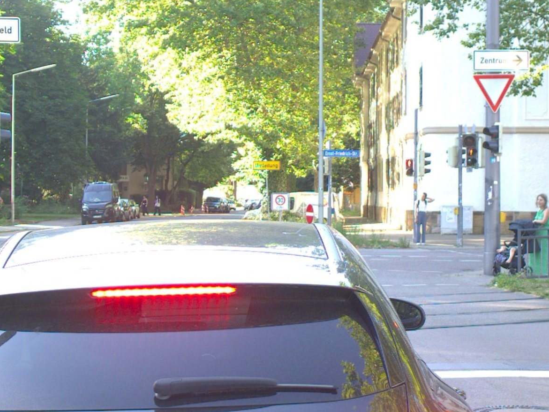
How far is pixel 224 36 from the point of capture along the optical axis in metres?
63.1

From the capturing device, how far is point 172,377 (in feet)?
12.7

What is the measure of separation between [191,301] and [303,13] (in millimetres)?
58859

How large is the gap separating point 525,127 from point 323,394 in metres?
55.5

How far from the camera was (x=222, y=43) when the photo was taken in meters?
65.5

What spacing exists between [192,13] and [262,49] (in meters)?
4.66

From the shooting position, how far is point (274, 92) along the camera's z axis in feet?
213

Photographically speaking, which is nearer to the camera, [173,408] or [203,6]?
[173,408]

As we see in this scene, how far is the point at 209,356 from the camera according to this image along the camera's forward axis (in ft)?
12.9

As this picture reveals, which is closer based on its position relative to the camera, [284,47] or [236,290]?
[236,290]

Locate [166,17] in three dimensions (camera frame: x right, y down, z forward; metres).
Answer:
(-4.80, -8.35, 71.57)

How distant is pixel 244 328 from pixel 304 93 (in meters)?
62.6

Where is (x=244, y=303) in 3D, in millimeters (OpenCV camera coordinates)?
(-78, 245, 4070)

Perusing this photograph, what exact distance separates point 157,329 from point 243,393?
0.32 meters

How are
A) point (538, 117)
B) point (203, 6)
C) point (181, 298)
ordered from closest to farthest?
1. point (181, 298)
2. point (538, 117)
3. point (203, 6)

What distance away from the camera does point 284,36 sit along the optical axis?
61.9 meters

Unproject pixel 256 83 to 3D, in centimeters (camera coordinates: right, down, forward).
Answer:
(-76, -527, 6952)

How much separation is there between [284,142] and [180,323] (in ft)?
190

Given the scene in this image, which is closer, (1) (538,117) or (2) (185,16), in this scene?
(1) (538,117)

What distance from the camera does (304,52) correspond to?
203ft

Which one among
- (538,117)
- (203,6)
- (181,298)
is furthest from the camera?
(203,6)

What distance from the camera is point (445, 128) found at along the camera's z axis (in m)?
58.8

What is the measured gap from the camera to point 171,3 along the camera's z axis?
67535 mm
